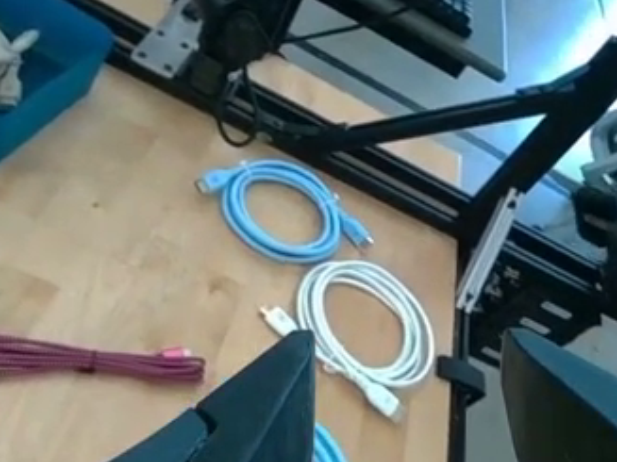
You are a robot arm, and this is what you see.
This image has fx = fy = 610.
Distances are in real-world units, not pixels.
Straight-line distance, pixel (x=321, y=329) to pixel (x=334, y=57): 2.039 m.
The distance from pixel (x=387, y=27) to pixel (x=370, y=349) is 0.581 m.
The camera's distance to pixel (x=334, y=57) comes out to 2.455 m.
